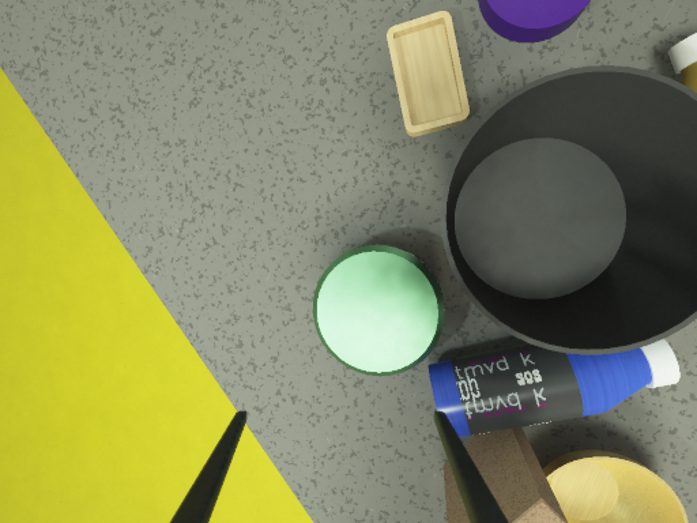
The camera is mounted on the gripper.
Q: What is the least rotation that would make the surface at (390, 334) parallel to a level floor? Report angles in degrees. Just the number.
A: 0
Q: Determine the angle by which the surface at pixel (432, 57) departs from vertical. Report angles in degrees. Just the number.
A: 90
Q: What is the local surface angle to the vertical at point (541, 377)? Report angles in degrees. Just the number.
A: 64
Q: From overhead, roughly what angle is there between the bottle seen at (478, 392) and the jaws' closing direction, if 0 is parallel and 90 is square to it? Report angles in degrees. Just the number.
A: 16
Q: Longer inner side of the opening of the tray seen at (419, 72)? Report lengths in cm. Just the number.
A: 6
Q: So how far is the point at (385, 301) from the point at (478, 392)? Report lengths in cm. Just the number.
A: 8
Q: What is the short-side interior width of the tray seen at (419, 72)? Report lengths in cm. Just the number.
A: 3
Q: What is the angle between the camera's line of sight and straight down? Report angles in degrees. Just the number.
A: 12
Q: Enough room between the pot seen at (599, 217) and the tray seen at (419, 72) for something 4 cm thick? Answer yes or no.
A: no
